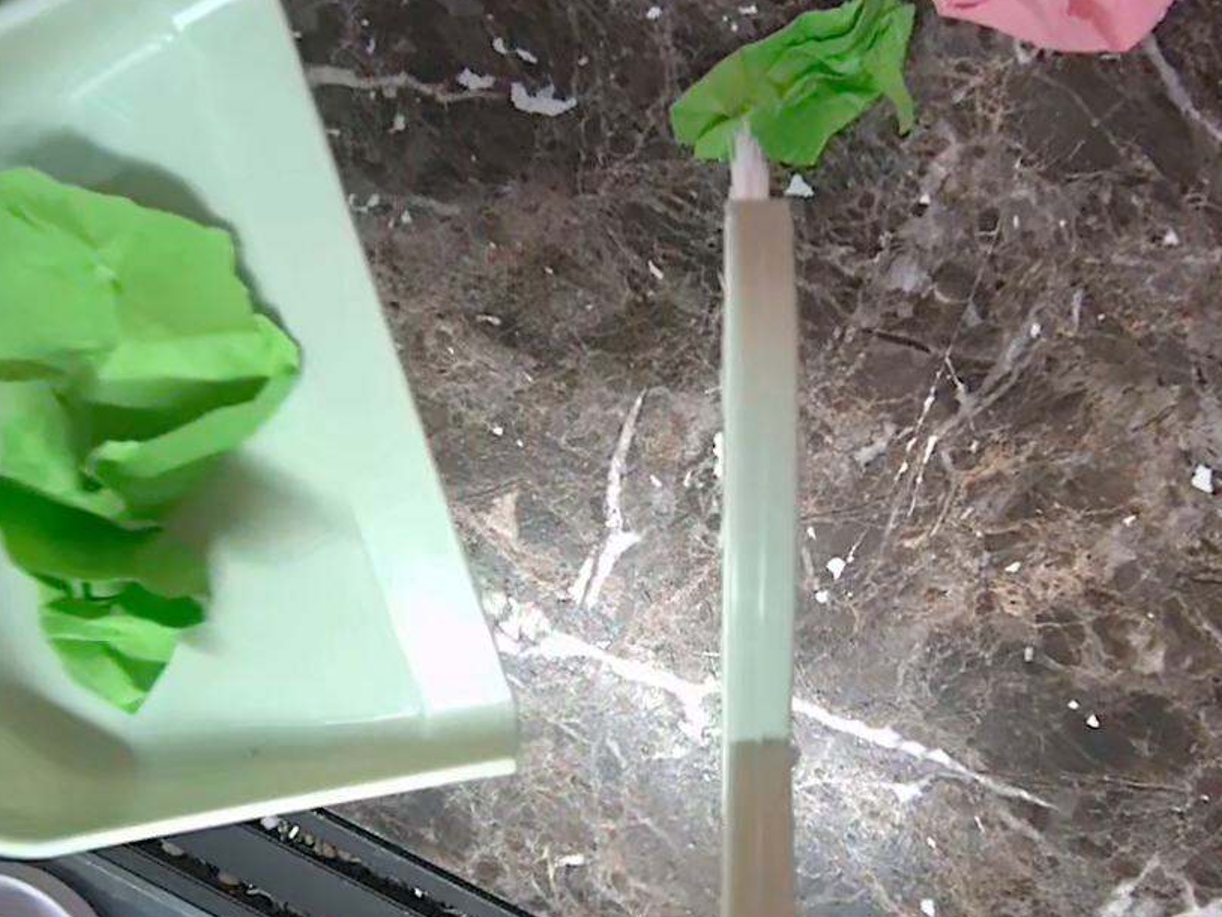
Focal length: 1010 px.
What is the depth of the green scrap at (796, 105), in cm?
28.7
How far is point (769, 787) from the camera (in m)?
0.089
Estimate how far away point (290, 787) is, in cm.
18.8
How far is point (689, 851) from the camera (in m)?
0.357
